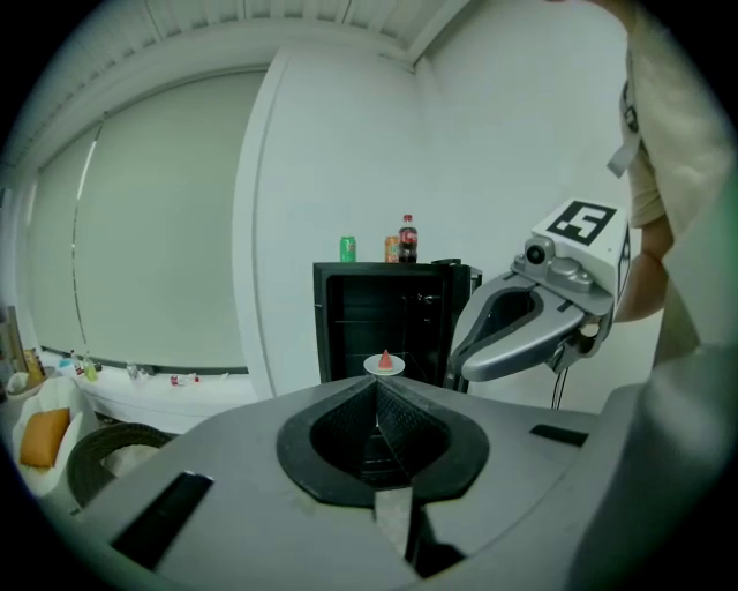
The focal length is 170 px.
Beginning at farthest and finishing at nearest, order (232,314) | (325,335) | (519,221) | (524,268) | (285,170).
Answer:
(232,314)
(285,170)
(519,221)
(325,335)
(524,268)

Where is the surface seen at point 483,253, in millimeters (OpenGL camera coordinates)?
(510, 186, -709)

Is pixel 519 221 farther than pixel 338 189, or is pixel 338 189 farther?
pixel 338 189

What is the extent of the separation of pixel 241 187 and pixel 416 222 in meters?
0.849

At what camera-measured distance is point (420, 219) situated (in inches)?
33.83

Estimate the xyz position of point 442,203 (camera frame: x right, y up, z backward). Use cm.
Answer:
(39.4, 51.0, -88.0)

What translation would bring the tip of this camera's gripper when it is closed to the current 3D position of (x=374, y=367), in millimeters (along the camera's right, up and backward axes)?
(-1, -211, -486)

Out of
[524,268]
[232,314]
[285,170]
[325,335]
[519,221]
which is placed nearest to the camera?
[524,268]

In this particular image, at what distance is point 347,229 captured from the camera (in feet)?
2.507

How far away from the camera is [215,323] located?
0.755 meters

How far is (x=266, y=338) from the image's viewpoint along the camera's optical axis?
2.345 feet

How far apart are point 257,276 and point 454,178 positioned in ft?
3.669

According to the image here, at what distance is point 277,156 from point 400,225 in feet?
2.253

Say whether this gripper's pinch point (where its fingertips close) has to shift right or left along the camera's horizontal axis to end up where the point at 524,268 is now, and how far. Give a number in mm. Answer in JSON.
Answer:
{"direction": "right", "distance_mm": 143}

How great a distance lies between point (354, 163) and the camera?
0.729 m

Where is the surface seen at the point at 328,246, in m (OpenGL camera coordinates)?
(-0.197, 0.213, -0.750)

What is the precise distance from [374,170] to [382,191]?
0.117m

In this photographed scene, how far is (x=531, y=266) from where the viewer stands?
0.132 meters

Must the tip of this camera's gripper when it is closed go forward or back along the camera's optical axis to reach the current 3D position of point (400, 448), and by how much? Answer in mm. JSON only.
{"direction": "back", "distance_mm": 25}

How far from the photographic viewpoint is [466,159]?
70.3 cm

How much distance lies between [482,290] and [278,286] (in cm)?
75.6

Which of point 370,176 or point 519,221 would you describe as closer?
point 519,221

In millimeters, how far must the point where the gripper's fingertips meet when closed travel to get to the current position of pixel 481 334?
82

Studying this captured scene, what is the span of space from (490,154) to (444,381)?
38.39 inches

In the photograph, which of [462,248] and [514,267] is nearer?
[514,267]

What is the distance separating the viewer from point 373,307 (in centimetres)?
72.0

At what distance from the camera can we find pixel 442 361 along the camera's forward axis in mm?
490
